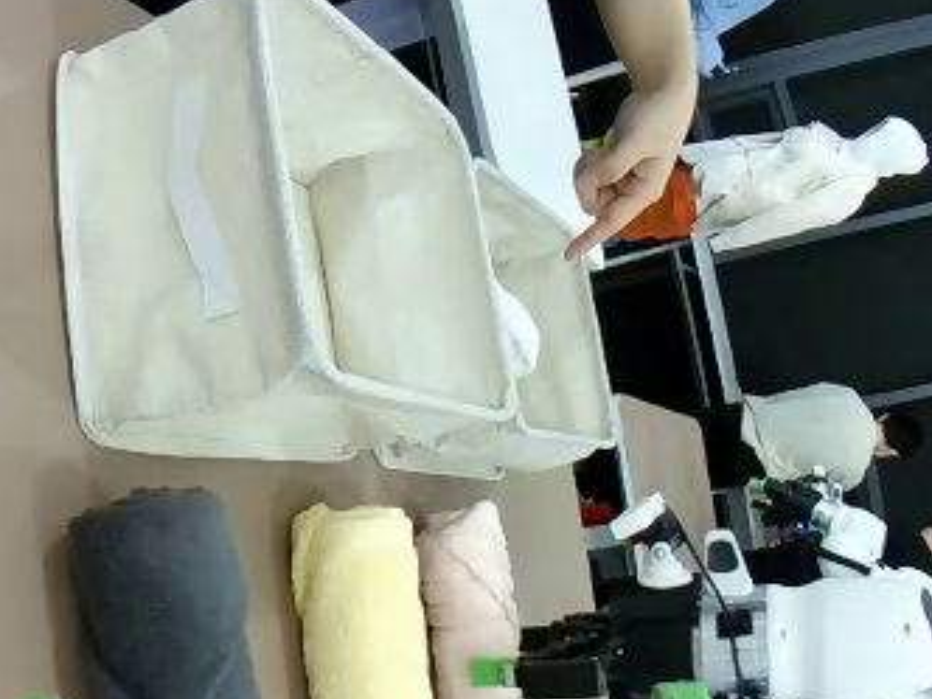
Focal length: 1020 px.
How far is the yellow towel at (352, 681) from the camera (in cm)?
62.2
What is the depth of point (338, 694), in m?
0.585
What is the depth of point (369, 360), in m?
0.705
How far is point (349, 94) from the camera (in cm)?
61.1
